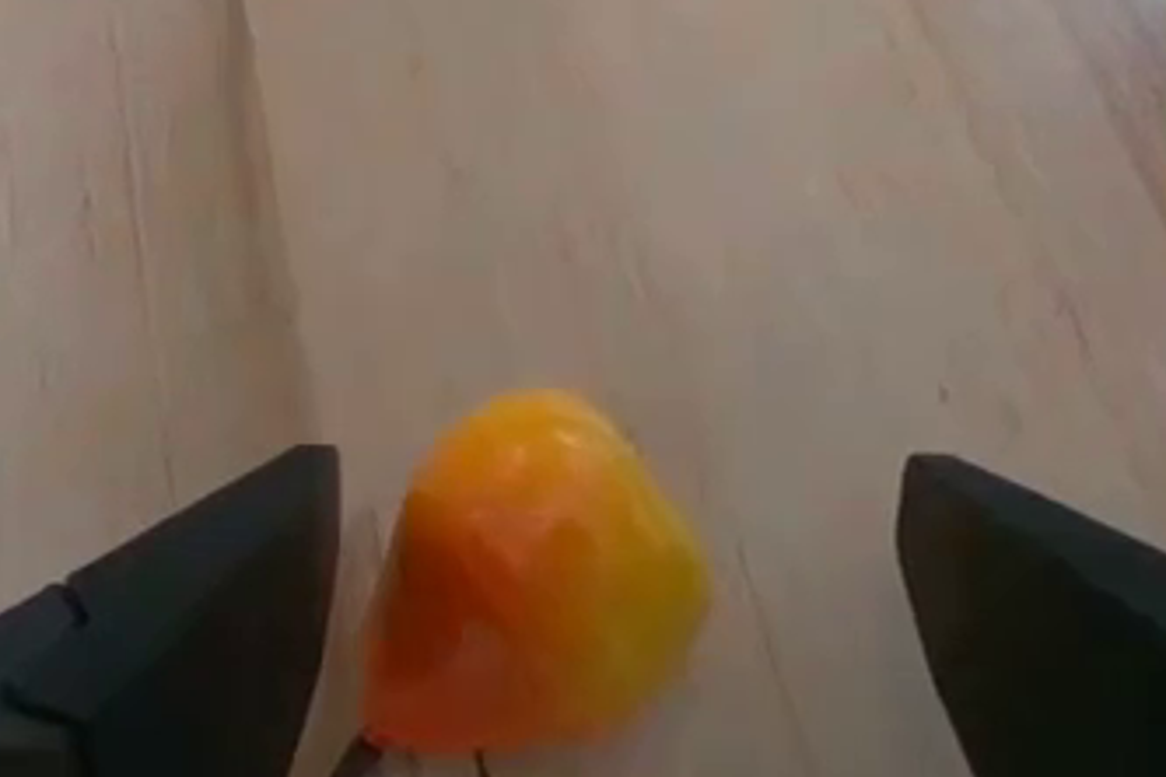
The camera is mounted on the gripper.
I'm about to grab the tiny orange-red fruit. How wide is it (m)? 0.032m
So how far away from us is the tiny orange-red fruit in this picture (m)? 0.104m
